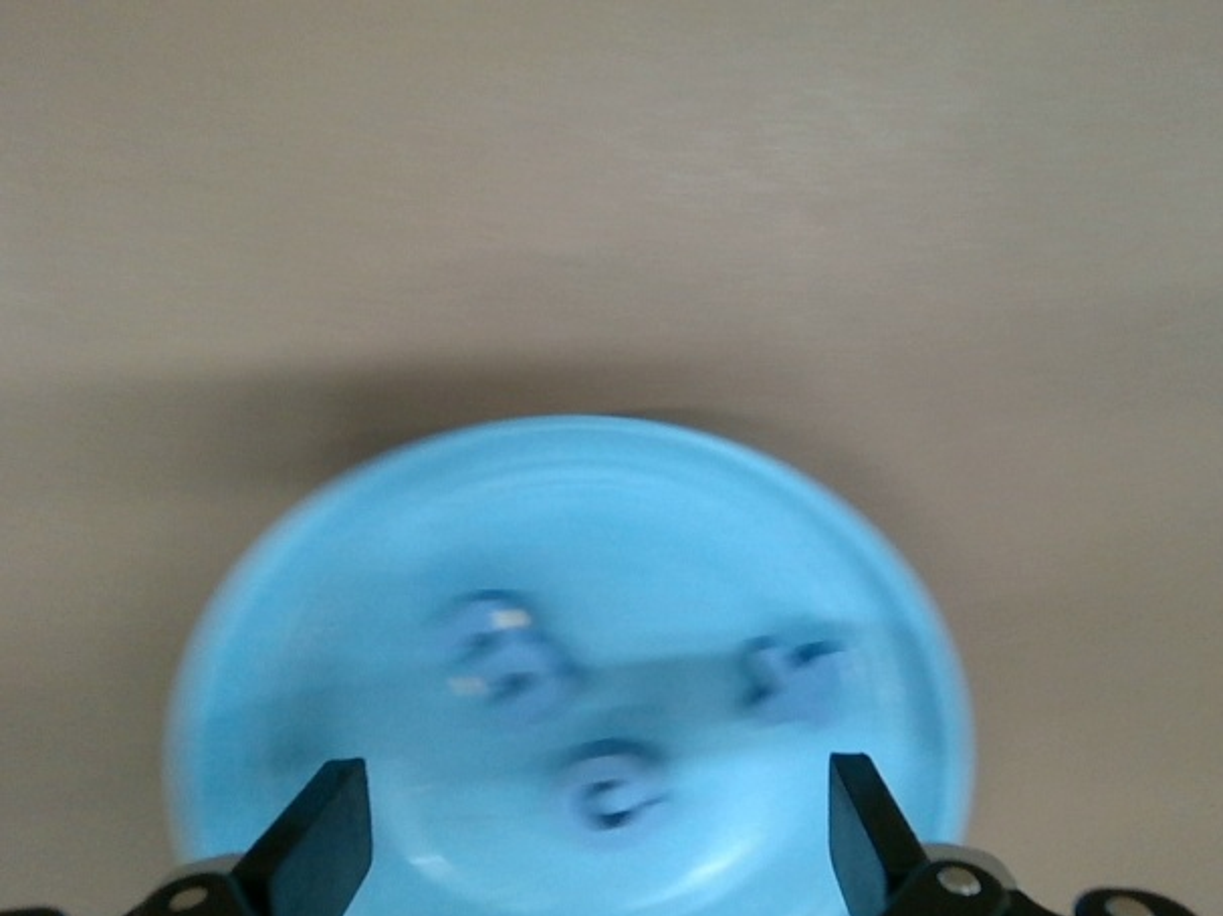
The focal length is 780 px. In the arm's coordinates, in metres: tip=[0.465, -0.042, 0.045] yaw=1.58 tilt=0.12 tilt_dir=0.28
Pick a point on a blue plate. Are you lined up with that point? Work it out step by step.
Blue plate: pixel (594, 640)
Going straight down, the gripper lands at: (603, 667)
Offset right in the picture ≈ -0.002 m
Offset up in the picture ≈ 0.008 m
Picture right, in the arm's axes = (cos(yaw), sin(yaw)) = (cos(1.58), sin(1.58)) = (-0.009, 1.000)
Picture up, in the arm's axes = (-sin(yaw), cos(yaw)) = (-1.000, -0.009)
Move = offset right × picture right + offset up × picture up = -0.002 × (-0.009, 1.000) + 0.008 × (-1.000, -0.009) = (-0.008, -0.002) m
Target = tip + move = (0.465, -0.042) + (-0.008, -0.002) = (0.457, -0.044) m
Length of the move = √((-0.008)² + (-0.002)²) = 0.008 m
Lined up (within 0.02 m)? 0.008 < 0.02, so yes
